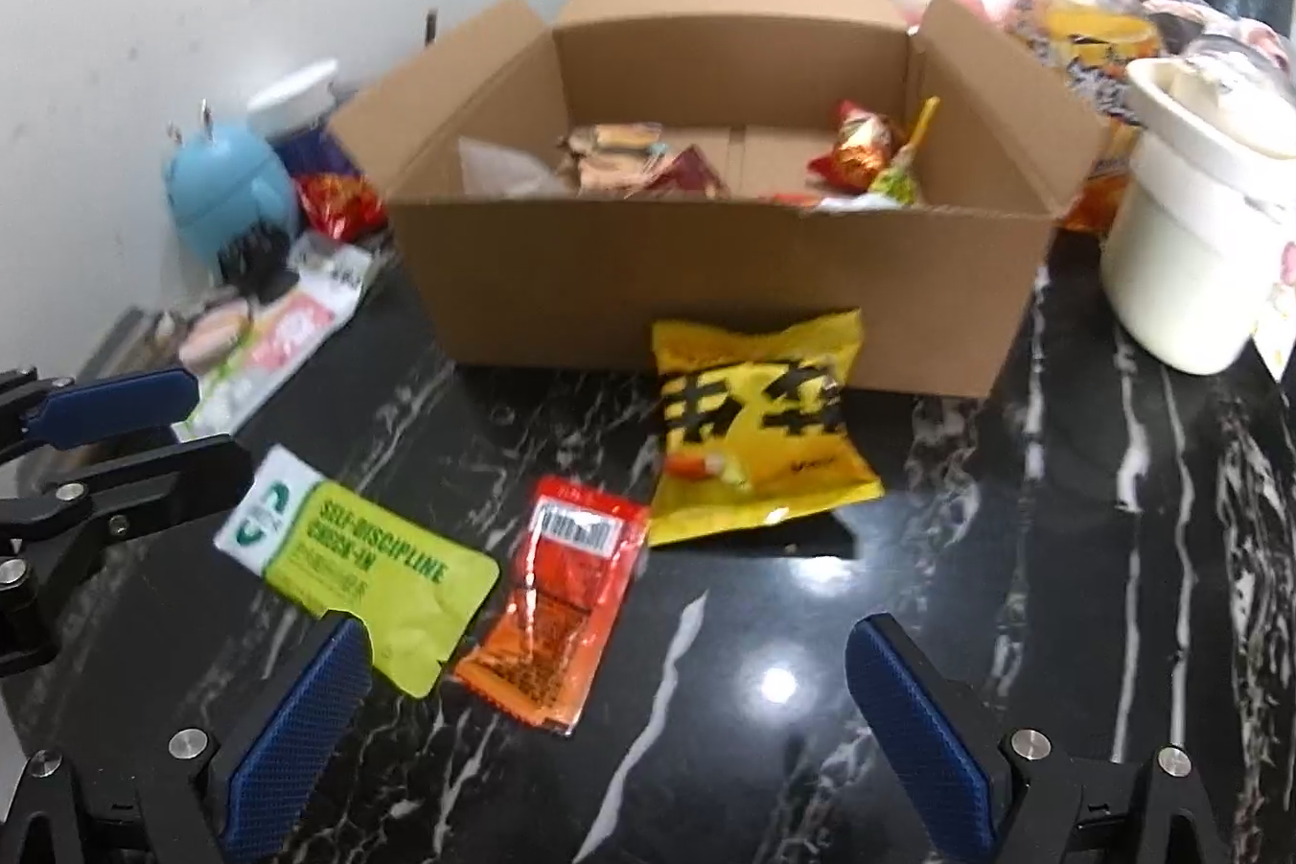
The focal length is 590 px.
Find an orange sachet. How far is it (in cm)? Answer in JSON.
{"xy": [559, 602], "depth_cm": 17.6}
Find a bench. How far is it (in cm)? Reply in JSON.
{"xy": [813, 751], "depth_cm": 14.4}
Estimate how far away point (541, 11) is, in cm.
57.9
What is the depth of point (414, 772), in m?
0.155
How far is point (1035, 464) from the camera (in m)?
0.182
